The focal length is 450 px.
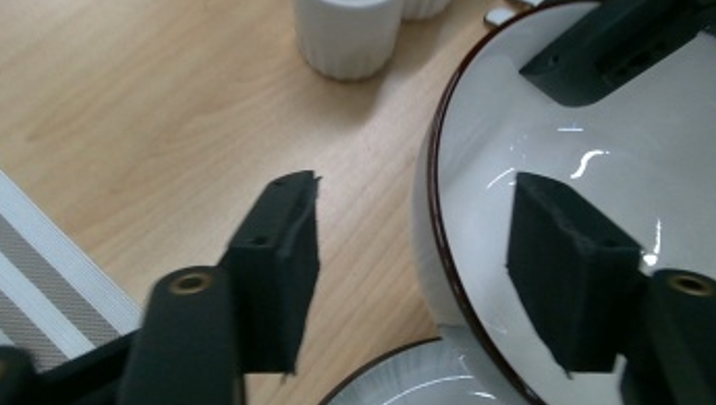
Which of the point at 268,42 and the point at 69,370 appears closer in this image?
the point at 69,370

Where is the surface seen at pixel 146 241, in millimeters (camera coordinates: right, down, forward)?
(-110, 21, 239)

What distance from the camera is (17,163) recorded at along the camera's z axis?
0.248m

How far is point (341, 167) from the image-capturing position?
0.260 m

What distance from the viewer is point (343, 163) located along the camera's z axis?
26.1cm

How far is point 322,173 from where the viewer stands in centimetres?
25.9

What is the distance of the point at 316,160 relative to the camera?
261 millimetres

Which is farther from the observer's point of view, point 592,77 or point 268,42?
point 268,42

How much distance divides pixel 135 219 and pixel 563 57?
0.217 metres

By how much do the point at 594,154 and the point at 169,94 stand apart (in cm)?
22.8

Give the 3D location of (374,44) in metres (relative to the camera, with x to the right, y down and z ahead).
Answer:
(0.010, -0.087, 0.248)

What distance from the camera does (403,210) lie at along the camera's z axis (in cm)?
25.4

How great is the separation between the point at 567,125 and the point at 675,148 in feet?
0.132

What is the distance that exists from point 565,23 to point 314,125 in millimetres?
166

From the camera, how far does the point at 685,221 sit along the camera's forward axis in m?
0.158

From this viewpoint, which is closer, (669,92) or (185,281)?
(185,281)

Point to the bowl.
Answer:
(694,173)

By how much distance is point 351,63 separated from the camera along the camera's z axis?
258 millimetres
